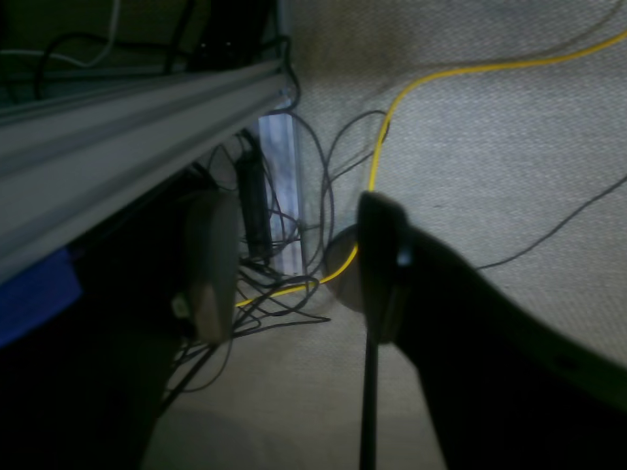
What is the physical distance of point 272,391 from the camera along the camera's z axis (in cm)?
98.4

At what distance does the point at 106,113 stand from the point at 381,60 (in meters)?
0.501

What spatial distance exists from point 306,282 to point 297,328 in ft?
0.485

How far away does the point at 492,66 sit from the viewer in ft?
1.876

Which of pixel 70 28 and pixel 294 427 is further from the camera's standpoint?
pixel 294 427

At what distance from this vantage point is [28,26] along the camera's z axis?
641 millimetres

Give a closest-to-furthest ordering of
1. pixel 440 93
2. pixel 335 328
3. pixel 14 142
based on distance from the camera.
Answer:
pixel 14 142
pixel 440 93
pixel 335 328

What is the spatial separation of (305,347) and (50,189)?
790 millimetres

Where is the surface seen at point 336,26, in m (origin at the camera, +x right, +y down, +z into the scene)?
(0.036, -0.335, 0.577)

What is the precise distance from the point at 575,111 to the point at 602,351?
51.5 centimetres

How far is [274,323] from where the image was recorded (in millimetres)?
865

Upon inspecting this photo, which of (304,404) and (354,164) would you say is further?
(304,404)

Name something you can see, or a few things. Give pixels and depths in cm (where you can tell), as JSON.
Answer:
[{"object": "aluminium frame rail", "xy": [40, 163], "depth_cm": 16.0}, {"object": "yellow cable", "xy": [464, 70]}]

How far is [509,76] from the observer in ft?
1.884

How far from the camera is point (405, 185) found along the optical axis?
67.8 centimetres

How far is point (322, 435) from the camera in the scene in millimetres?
1036

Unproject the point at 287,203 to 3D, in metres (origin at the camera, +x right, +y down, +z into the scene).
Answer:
(-0.051, -0.061, 0.688)

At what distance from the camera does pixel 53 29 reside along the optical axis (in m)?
0.636
